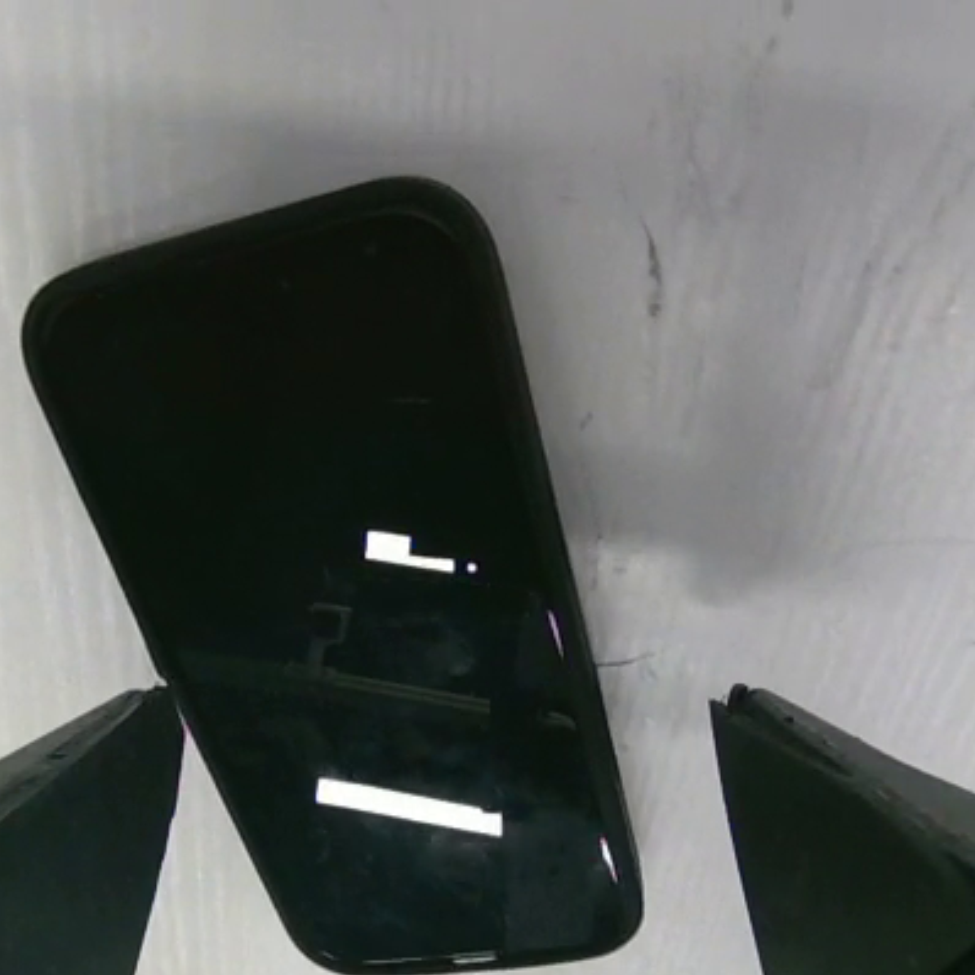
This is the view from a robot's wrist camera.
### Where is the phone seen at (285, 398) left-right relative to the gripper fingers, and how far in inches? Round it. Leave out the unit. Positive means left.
1

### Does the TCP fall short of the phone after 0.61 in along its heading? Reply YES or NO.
YES.

